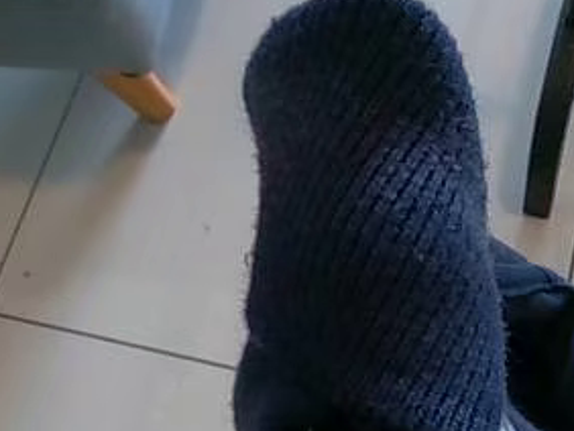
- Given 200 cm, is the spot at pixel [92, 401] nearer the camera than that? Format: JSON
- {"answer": true}
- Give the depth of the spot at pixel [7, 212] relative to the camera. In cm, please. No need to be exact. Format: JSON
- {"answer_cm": 97}
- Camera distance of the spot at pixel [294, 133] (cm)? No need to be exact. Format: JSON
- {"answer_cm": 8}
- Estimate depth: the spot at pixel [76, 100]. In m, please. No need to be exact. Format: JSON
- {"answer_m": 1.02}
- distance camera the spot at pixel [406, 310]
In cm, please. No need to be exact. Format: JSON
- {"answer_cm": 8}
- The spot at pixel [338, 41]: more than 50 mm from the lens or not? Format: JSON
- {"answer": true}
